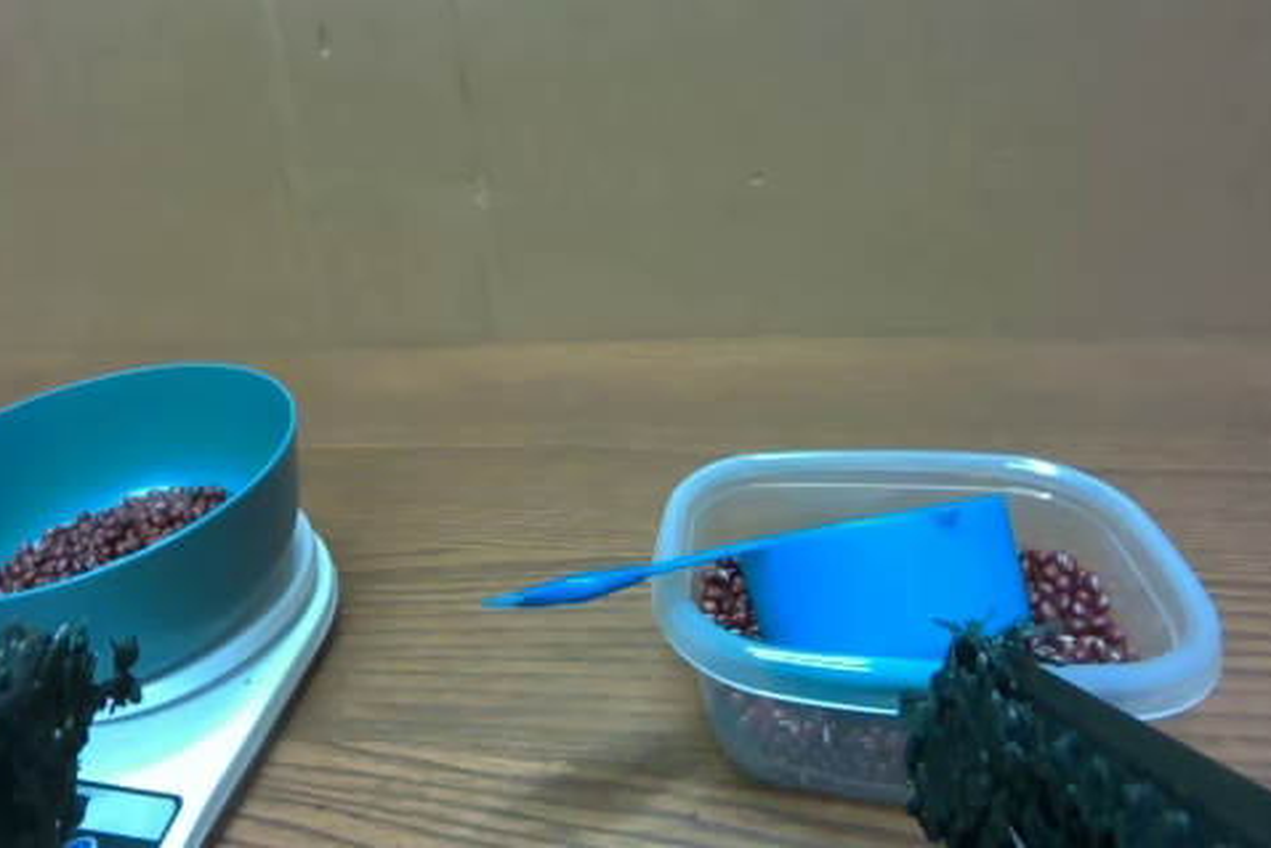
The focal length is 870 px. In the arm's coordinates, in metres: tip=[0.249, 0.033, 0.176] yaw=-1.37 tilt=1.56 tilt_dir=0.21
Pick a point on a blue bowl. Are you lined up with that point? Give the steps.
Blue bowl: pixel (155, 426)
Going straight down, the gripper lands: below the image
Gap right in the image ~ -0.189 m
Gap up in the image ~ 0.288 m
Image right, in the arm's axes = (cos(yaw), sin(yaw)) = (cos(-1.37), sin(-1.37)) = (0.199, -0.980)
Image up, in the arm's axes = (-sin(yaw), cos(yaw)) = (0.980, 0.199)
Move = gap right * image right + gap up * image up = -0.189 * (0.199, -0.980) + 0.288 * (0.980, 0.199) = (0.245, 0.243) m
Target = tip + move = (0.249, 0.033) + (0.245, 0.243) = (0.494, 0.276) m
Length of the move = sqrt(0.245**2 + 0.243**2) = 0.345 m
Lined up (within 0.02 m)? 0.345 >= 0.02, so no
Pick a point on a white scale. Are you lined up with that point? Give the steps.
White scale: pixel (171, 753)
Going straight down, the gripper lands: below the image
Gap right in the image ~ -0.141 m
Gap up in the image ~ 0.142 m
Image right, in the arm's axes = (cos(yaw), sin(yaw)) = (cos(-1.37), sin(-1.37)) = (0.199, -0.980)
Image up, in the arm's axes = (-sin(yaw), cos(yaw)) = (0.980, 0.199)
Move = gap right * image right + gap up * image up = -0.141 * (0.199, -0.980) + 0.142 * (0.980, 0.199) = (0.111, 0.166) m
Target = tip + move = (0.249, 0.033) + (0.111, 0.166) = (0.360, 0.199) m
Length of the move = sqrt(0.111**2 + 0.166**2) = 0.200 m
Lined up (within 0.02 m)? 0.200 >= 0.02, so no
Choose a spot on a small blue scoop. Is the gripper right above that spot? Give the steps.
Small blue scoop: pixel (857, 583)
Going straight down, the gripper lands: below the image
Gap right in the image ~ 0.086 m
Gap up in the image ~ 0.125 m
Image right, in the arm's axes = (cos(yaw), sin(yaw)) = (cos(-1.37), sin(-1.37)) = (0.199, -0.980)
Image up, in the arm's axes = (-sin(yaw), cos(yaw)) = (0.980, 0.199)
Move = gap right * image right + gap up * image up = 0.086 * (0.199, -0.980) + 0.125 * (0.980, 0.199) = (0.140, -0.059) m
Target = tip + move = (0.249, 0.033) + (0.140, -0.059) = (0.389, -0.026) m
Length of the move = sqrt(0.140**2 + (-0.059)**2) = 0.152 m
Lined up (within 0.02 m)? 0.152 >= 0.02, so no
